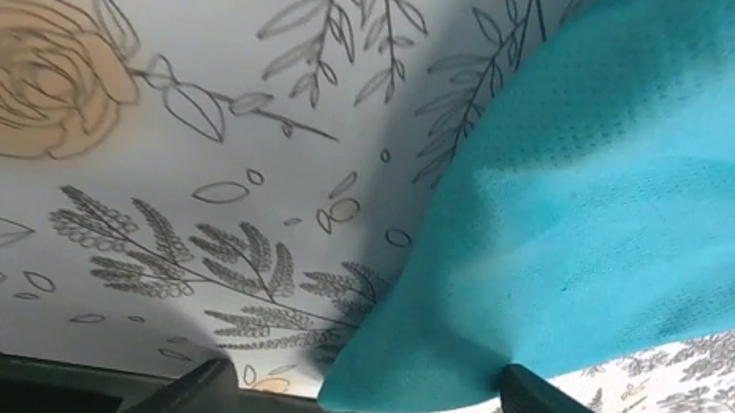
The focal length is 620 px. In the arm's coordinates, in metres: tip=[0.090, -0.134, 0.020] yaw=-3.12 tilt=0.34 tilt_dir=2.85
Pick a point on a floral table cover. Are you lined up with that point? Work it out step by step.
Floral table cover: pixel (167, 133)
Going straight down, the gripper lands at: (362, 372)
Offset right in the picture: about -0.025 m
Offset up in the picture: about 0.073 m
Picture right, in the arm's axes = (cos(yaw), sin(yaw)) = (cos(-3.12), sin(-3.12)) = (-1.000, -0.022)
Picture up, in the arm's axes = (-sin(yaw), cos(yaw)) = (0.022, -1.000)
Move = offset right * picture right + offset up * picture up = -0.025 * (-1.000, -0.022) + 0.073 * (0.022, -1.000) = (0.027, -0.072) m
New position = tip + move = (0.090, -0.134) + (0.027, -0.072) = (0.117, -0.206) m
Distance to move = sqrt(0.027^2 + (-0.072)^2) = 0.077 m
Lined up (within 0.02 m)? 0.077 >= 0.02, so no
